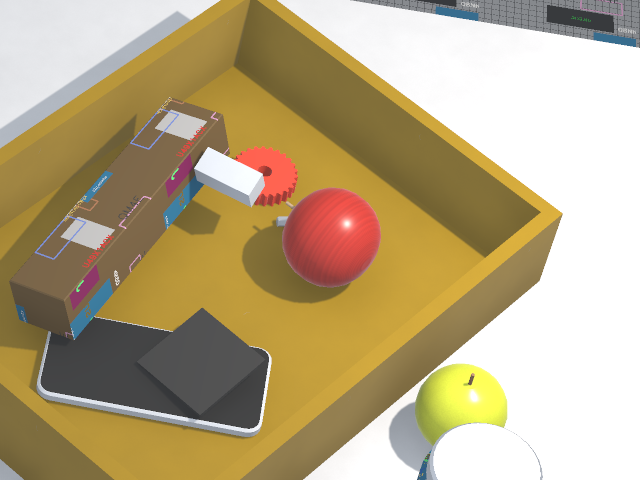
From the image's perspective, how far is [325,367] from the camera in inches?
75.55

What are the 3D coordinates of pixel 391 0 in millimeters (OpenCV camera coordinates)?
(84, -281, 3253)

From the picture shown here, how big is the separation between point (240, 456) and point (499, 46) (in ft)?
1.521

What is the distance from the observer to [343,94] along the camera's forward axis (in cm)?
202.9

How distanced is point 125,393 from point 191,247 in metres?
0.148

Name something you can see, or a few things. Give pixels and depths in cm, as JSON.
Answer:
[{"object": "block", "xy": [229, 177], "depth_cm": 194.2}, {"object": "gear", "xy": [273, 173], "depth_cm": 201.3}]

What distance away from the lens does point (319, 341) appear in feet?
6.342

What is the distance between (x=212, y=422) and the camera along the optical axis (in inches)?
73.32

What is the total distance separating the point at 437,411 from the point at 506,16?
146.9 centimetres

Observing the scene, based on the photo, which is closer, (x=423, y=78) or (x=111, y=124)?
(x=111, y=124)

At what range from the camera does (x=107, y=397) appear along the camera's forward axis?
1861 mm

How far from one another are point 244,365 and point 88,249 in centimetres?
13.2

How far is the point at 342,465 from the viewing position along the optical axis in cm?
187.0

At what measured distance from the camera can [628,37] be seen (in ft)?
10.752

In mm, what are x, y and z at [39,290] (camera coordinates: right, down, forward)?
(-188, 34, 1862)

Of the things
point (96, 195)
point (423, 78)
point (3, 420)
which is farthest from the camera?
point (423, 78)

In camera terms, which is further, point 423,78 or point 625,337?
point 423,78

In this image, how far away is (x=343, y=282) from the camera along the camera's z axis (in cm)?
194.0
